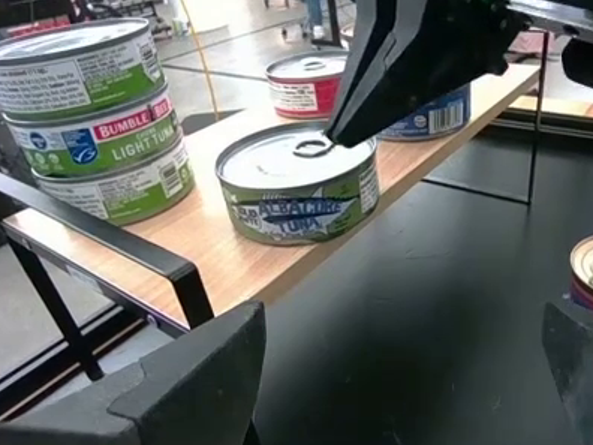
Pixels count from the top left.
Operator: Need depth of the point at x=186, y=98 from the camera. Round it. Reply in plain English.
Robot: The distance between the lens and the point at x=186, y=98 is 3.56m.
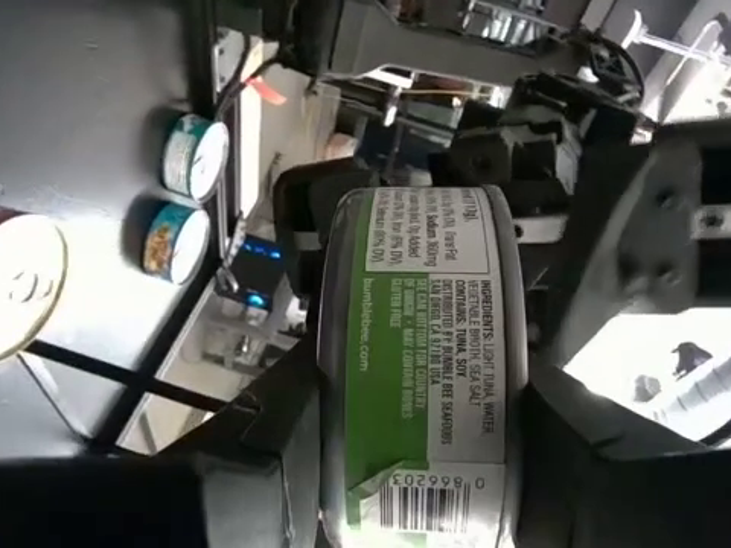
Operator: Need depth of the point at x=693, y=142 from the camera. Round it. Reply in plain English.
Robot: The distance between the lens and the point at x=693, y=142 is 0.15m.
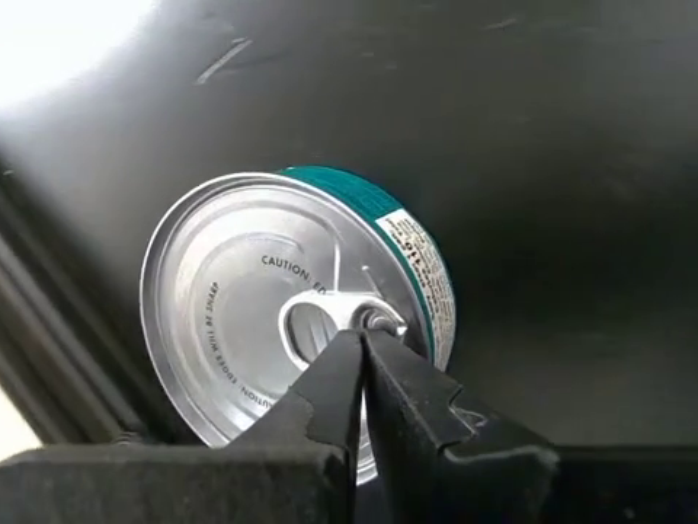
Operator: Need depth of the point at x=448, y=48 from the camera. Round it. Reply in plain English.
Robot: The distance between the lens and the point at x=448, y=48 is 0.11m.
